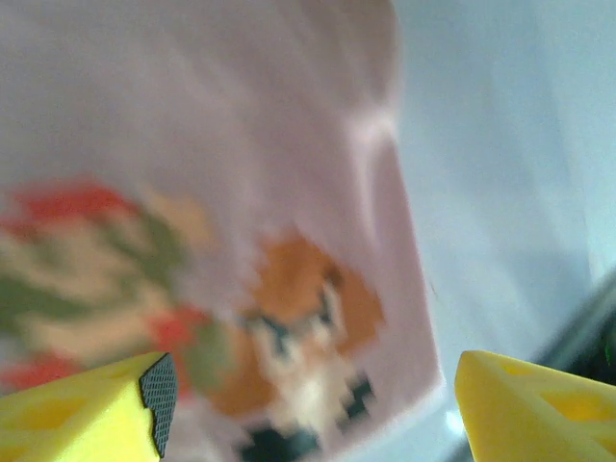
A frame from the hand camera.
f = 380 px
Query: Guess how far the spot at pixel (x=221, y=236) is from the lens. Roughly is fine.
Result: 179 mm.
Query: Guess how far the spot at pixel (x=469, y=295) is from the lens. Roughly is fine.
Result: 285 mm.
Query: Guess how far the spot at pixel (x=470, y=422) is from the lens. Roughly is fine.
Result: 88 mm.
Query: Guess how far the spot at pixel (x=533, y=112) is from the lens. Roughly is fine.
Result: 339 mm.
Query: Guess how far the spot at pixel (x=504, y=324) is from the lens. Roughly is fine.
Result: 308 mm.
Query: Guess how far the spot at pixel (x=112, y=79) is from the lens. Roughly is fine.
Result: 154 mm.
